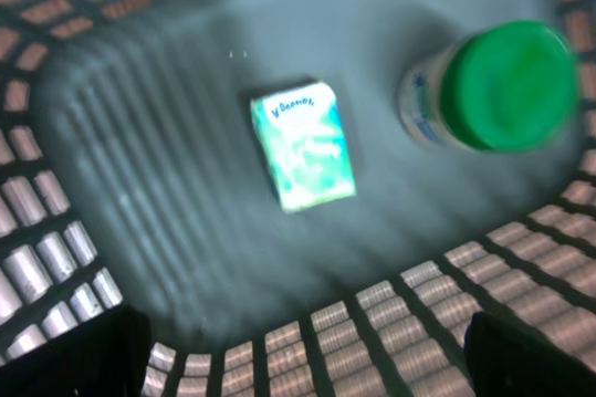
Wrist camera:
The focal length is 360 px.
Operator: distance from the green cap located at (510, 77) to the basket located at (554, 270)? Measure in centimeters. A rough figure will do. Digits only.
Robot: 12
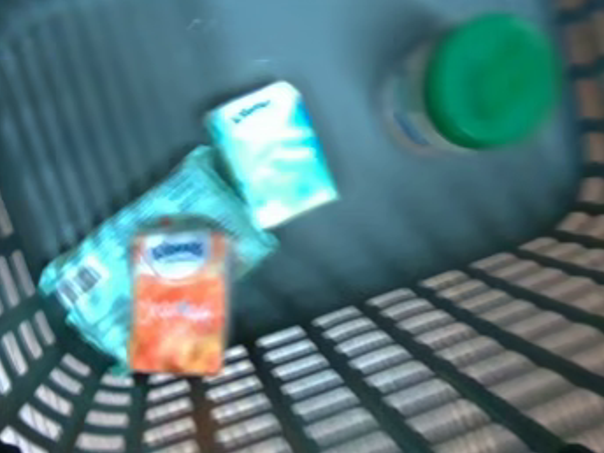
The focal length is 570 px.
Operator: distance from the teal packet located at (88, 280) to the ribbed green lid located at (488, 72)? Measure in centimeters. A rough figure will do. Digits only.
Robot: 24
